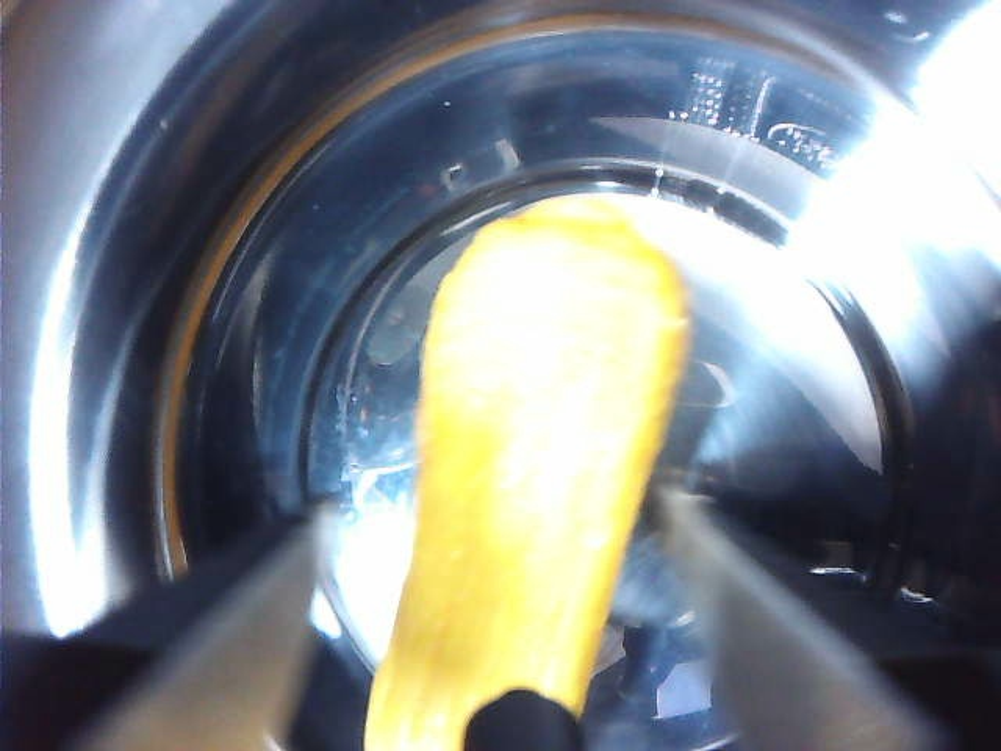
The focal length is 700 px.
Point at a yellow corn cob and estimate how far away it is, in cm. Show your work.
Location: (557, 332)
Opposite edges: (420, 463), (640, 497)
Apparent span = sqrt((640 - 420)^2 + (497 - 463)^2) = 223 px
True span: about 3.2 cm
Depth = focal length * true span / apparent span = 700 * 3.2 / 223 = 10.0 cm
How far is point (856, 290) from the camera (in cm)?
11.9
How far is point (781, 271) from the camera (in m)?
0.12
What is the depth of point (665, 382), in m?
0.10
